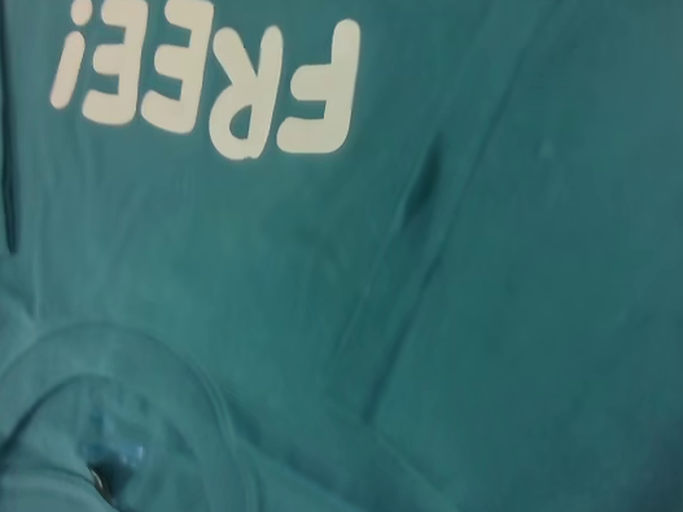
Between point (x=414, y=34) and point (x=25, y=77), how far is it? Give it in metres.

approx 0.222 m

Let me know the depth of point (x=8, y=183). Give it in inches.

16.1 in or so.

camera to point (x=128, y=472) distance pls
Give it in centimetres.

Somewhere near 34.7 cm.

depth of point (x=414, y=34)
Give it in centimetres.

Roughly 27.5 cm from the viewpoint.

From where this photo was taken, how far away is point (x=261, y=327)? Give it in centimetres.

Estimated at 31.2 cm.

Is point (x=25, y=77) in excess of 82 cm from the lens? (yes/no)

No

